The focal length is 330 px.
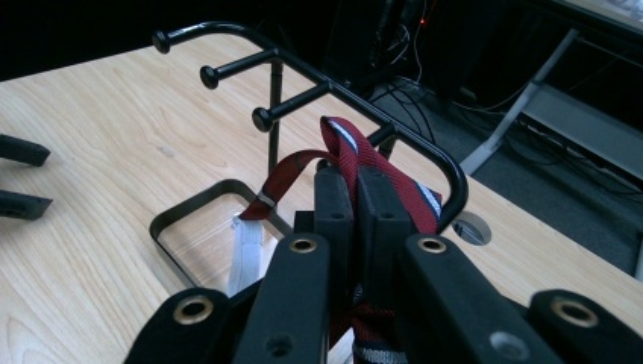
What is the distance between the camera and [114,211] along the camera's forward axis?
12.57 inches

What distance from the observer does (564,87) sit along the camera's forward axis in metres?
1.41

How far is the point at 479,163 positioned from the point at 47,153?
1.53 metres

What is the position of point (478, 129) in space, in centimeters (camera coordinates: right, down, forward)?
(81.4, -26.9, 169.8)

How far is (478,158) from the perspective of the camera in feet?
4.95

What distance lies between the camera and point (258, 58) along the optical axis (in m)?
0.19

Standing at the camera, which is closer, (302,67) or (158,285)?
(302,67)

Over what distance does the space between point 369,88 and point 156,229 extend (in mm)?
1557

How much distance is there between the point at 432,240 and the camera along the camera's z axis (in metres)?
0.07

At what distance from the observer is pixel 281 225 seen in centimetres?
31.7

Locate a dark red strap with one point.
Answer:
(349,152)

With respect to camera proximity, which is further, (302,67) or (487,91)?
(487,91)

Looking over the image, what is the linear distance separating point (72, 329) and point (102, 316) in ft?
0.07

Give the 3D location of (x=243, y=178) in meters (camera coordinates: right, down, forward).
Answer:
(-0.088, -0.004, 0.377)

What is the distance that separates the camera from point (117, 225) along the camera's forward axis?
31.1cm

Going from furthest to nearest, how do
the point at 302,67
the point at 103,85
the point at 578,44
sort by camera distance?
the point at 578,44, the point at 103,85, the point at 302,67

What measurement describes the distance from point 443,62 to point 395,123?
1.61 meters

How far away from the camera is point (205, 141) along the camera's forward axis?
0.41 meters
